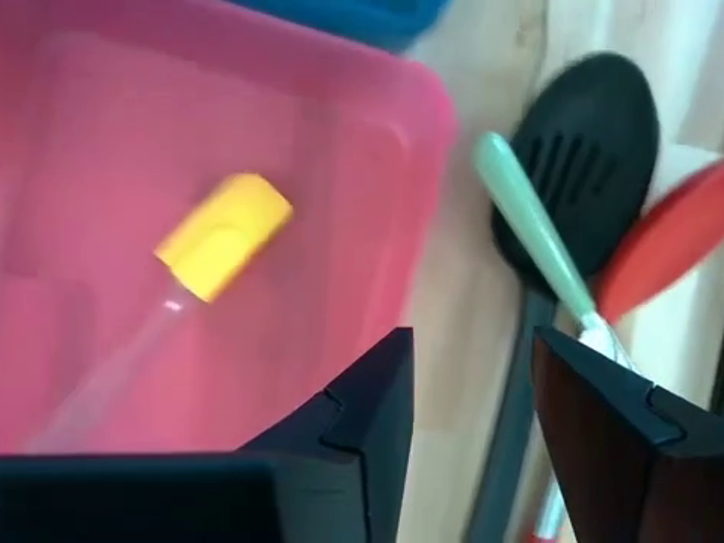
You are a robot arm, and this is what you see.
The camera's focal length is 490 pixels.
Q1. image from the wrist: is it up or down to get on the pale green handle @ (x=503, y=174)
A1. up

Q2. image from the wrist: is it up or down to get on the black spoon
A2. up

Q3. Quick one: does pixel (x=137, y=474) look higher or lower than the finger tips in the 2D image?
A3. lower

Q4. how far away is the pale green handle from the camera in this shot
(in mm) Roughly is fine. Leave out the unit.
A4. 206

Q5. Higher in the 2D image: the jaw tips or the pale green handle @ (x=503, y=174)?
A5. the pale green handle @ (x=503, y=174)

